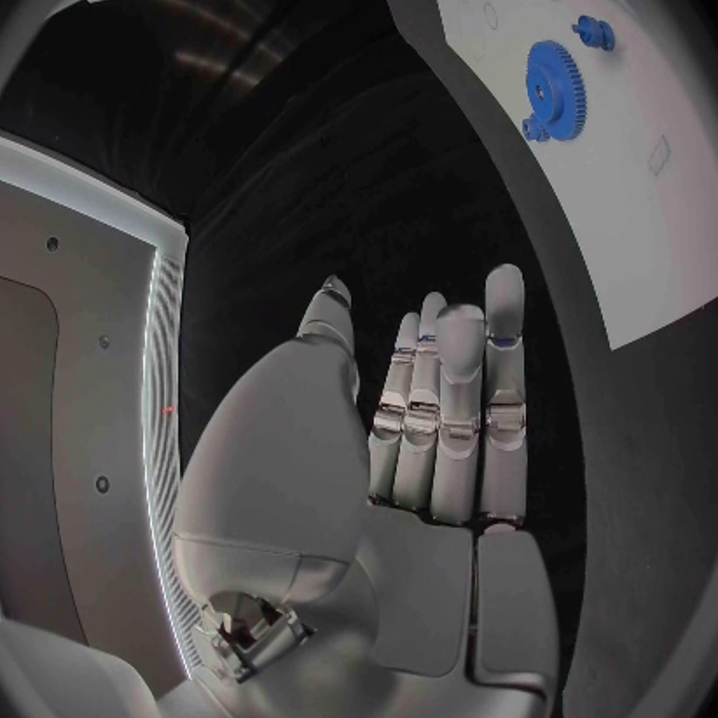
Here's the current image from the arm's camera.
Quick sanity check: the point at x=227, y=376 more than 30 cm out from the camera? yep
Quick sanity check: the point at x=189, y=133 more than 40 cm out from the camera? yep
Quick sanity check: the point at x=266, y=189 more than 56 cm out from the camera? yep
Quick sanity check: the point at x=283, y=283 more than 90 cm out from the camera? nope
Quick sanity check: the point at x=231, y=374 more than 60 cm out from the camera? yep
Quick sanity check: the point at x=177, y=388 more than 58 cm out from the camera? yep
